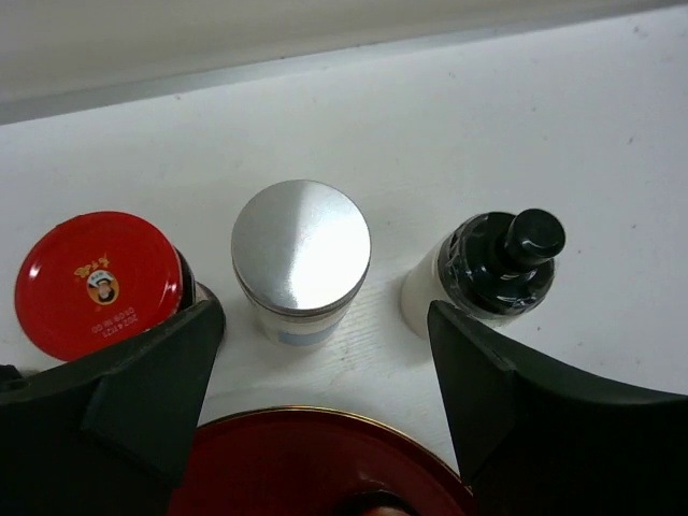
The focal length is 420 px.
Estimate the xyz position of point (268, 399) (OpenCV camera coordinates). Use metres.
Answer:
(-0.047, 0.094, 0.292)

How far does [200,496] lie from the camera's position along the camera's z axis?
26.6 cm

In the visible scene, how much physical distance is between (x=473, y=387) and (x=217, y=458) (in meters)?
0.227

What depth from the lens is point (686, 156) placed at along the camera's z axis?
390 mm

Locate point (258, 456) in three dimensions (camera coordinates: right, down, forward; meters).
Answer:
(-0.052, 0.128, 0.277)

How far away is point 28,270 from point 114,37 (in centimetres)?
26.4

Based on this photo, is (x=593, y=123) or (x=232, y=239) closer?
(x=232, y=239)

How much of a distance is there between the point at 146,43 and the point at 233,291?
0.233m

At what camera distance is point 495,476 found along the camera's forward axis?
8.7 cm

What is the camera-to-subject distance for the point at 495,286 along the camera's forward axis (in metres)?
0.211

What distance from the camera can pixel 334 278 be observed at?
167mm

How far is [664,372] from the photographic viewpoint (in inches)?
12.78

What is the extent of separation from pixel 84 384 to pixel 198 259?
24.9cm

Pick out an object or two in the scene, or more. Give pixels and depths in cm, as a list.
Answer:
- black-capped bottle [495,269]: 21.0 cm
- red-capped jar [97,282]: 17.3 cm
- silver-capped shaker [302,246]: 16.9 cm

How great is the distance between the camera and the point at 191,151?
0.344m

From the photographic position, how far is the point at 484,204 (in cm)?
35.3

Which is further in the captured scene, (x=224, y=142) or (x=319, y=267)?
(x=224, y=142)

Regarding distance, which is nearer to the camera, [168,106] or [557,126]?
[168,106]
